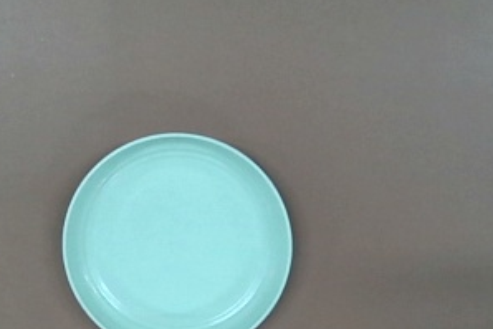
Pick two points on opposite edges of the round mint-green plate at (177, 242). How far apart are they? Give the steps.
Real size ≈ 19.9 cm
Edges: (63, 245), (291, 245)
Apparent size = 291 - 63 = 228 px
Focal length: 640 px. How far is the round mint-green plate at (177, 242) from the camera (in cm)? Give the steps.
Depth = focal length × real size / apparent size = 640 × 19.9 / 228 = 55.9 cm
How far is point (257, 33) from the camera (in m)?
0.536
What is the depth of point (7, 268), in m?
0.590
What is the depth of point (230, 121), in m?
0.553
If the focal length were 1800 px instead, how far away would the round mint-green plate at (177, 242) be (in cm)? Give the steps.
Depth = focal length × real size / apparent size = 1800 × 19.9 / 228 = 157.1 cm
